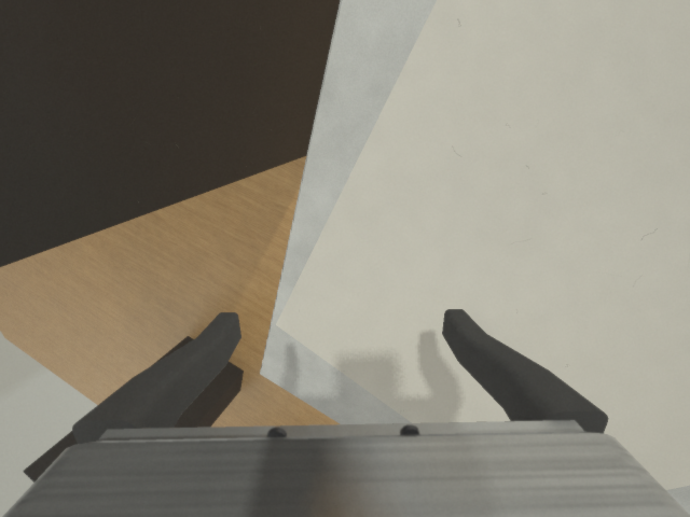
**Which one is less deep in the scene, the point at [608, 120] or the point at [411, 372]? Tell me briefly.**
The point at [608, 120], it seems.

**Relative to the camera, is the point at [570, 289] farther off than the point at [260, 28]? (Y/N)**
N

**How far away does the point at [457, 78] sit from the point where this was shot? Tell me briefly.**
Somewhere near 5 inches.

